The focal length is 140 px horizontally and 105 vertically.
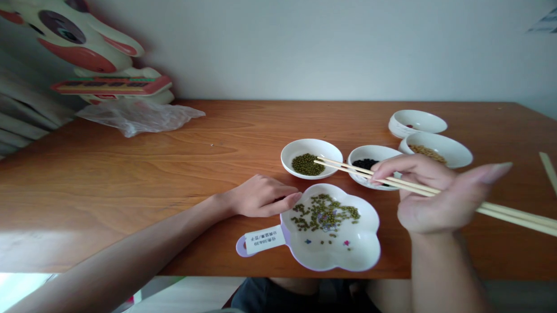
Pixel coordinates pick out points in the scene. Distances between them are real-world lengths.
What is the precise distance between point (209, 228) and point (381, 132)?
19.06 inches

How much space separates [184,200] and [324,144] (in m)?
0.307

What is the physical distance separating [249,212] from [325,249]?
0.133m

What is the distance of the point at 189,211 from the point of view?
0.218 m

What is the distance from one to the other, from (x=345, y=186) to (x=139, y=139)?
0.551 meters

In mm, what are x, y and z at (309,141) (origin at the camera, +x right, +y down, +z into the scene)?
(66, -42, 290)

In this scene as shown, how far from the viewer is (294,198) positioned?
0.212 m

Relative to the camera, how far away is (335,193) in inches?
9.50

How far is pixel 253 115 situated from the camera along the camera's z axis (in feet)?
1.487

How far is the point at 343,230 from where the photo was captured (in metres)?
0.216

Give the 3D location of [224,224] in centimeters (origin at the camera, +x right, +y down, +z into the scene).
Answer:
(-8.8, 14.7, 23.3)

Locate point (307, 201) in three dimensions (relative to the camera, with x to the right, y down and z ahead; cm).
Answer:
(5.4, 10.8, 25.0)

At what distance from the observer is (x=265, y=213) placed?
0.205 meters

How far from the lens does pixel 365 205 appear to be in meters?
0.212

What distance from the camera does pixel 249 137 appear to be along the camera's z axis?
15.23 inches

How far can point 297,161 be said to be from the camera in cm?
30.5

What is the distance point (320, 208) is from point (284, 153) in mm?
148

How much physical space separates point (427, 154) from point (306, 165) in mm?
274
